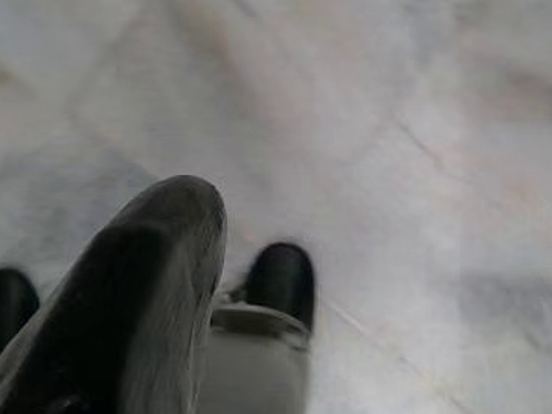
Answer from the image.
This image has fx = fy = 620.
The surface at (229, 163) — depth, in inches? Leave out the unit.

25.6

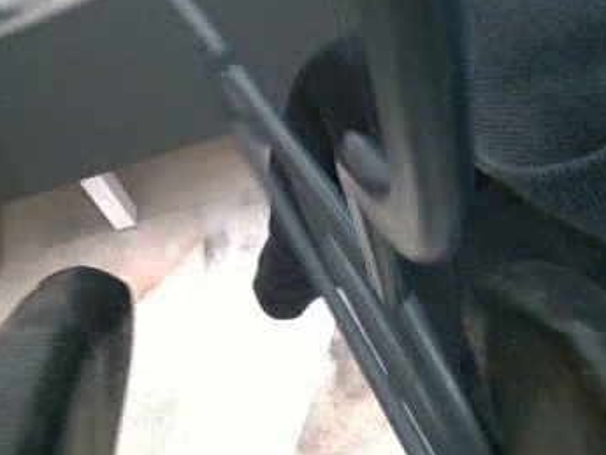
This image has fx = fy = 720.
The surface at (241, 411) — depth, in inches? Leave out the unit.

35.6

